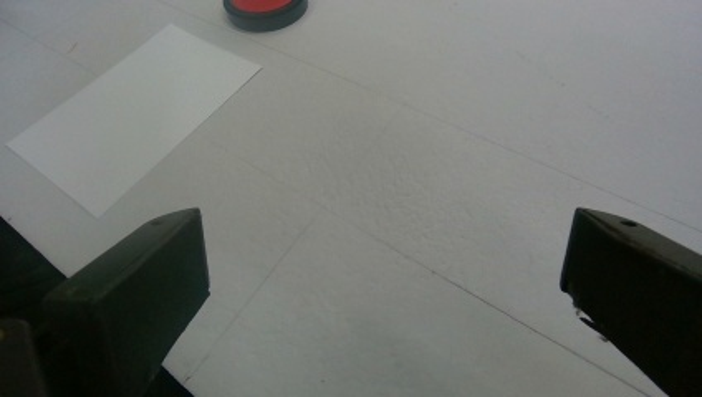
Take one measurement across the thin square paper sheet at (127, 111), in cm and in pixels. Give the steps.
True span ≈ 14.7 cm
Edges: (52, 181), (205, 41)
Apparent span = √((205 − 52)² + (181 − 41)²) = 207 px
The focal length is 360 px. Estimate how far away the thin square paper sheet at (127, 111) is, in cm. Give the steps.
Depth = focal length × true span / apparent span = 360 × 14.7 / 207 = 25.6 cm
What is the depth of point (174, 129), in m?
0.240
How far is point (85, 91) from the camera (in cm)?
26.4
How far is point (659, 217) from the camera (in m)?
0.188
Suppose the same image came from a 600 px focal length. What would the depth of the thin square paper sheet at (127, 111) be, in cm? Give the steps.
Depth = focal length × true span / apparent span = 600 × 14.7 / 207 = 42.6 cm
